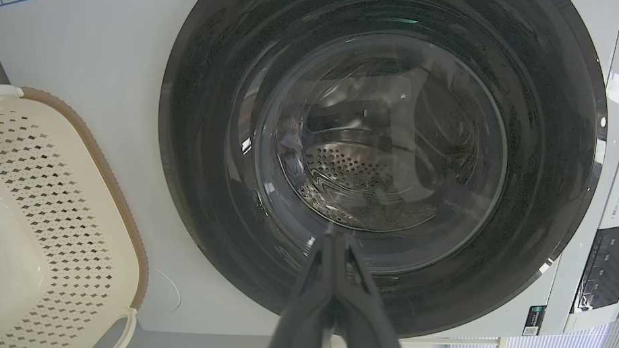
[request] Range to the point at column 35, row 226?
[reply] About 44.0 centimeters.
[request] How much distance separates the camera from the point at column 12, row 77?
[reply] About 40.5 centimeters.
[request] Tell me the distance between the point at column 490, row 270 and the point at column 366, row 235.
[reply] About 15.8 centimeters.
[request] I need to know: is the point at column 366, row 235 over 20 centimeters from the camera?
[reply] Yes.
